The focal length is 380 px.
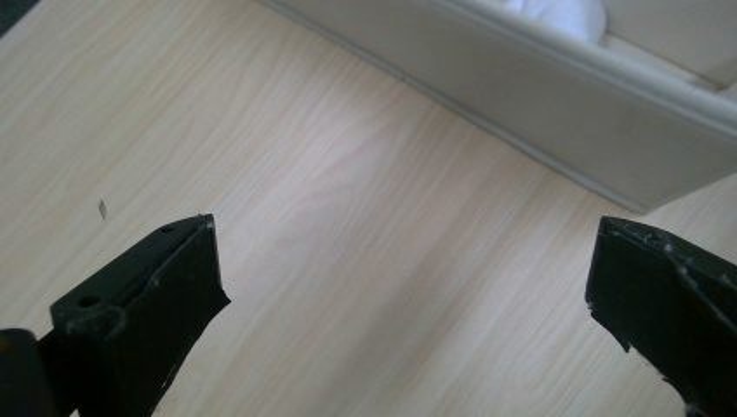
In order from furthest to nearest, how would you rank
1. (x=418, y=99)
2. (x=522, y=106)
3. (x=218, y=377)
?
(x=418, y=99) → (x=218, y=377) → (x=522, y=106)

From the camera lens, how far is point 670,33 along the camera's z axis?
0.23 m

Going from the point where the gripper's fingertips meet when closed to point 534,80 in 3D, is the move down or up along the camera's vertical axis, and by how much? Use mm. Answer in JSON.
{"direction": "up", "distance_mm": 73}

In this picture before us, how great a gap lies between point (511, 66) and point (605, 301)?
147mm

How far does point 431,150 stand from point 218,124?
168 mm

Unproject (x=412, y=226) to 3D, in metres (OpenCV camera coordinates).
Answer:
(0.030, 0.012, 0.255)

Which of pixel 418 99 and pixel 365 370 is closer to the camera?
pixel 365 370

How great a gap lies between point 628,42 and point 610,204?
112 millimetres

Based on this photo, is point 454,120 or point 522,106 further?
point 454,120

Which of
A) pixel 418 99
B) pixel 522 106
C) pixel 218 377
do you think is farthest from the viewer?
pixel 418 99

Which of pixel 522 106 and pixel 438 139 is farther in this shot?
pixel 438 139

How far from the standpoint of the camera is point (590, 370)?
0.22m

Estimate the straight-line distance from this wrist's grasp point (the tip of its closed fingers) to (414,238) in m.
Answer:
0.14

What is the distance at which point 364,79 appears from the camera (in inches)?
11.40

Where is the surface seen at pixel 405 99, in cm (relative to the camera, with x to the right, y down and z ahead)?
(2.8, -8.1, 28.0)

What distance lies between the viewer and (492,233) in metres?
0.25

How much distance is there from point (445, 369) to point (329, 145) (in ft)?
0.56

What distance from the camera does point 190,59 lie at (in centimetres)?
31.7

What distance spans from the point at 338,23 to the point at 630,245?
264 mm

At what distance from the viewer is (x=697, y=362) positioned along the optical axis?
0.213ft

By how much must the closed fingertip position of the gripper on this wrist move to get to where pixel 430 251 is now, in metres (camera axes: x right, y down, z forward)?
(0.031, 0.020, 0.136)

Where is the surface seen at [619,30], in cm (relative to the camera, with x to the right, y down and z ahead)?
(16.8, -12.0, 25.1)

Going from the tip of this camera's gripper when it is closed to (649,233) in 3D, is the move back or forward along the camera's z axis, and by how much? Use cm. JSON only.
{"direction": "back", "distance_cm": 3.6}

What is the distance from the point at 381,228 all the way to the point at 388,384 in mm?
99

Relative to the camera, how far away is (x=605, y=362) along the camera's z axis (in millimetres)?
219

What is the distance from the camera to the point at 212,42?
1.044 ft

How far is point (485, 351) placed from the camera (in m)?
0.23
